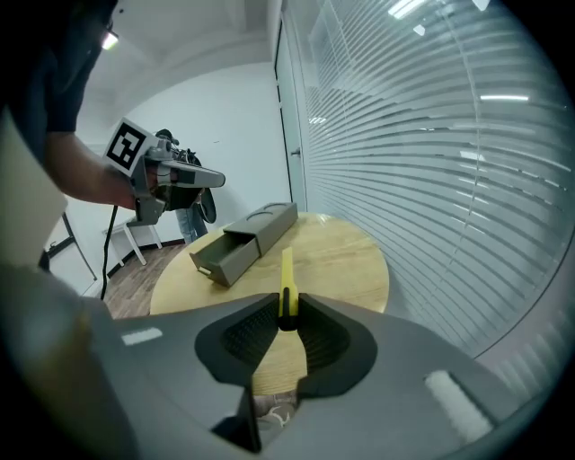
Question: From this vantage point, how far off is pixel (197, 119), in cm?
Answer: 135 cm

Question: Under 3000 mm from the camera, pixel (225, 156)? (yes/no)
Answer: Yes

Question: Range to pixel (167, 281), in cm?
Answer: 26 cm

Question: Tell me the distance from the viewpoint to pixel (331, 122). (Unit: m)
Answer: 0.46 m

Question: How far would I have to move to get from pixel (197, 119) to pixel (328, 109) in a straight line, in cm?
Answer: 195 cm

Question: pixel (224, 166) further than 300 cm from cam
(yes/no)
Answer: No

